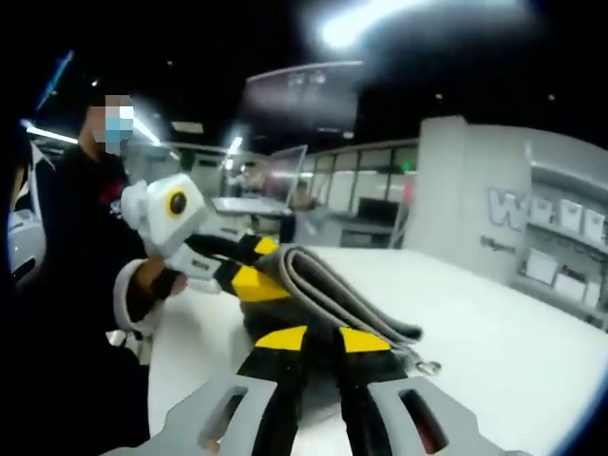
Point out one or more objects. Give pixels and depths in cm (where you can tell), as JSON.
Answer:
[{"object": "grey towel", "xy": [332, 294], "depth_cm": 15.3}, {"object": "white table", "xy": [494, 342]}]

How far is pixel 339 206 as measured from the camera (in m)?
5.097

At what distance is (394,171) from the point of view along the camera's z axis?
3.799 metres

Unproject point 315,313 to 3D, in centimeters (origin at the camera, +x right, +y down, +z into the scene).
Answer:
(0.0, 5.7, 14.0)

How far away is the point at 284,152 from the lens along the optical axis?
0.808 meters

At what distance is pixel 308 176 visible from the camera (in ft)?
20.526

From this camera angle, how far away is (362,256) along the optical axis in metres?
0.818

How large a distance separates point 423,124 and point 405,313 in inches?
126.54

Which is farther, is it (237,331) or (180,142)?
(180,142)

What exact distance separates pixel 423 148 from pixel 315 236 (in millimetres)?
2078

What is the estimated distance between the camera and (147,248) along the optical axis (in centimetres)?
15.9

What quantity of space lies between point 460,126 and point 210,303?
3.233m

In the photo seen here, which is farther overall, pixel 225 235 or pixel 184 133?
pixel 184 133

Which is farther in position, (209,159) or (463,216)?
(209,159)

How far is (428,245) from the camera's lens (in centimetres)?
245.3

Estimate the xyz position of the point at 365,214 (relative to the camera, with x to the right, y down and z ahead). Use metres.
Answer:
(0.949, -0.423, 3.829)

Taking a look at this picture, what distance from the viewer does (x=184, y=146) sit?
4.100 metres

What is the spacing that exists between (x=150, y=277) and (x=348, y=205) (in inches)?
191.10
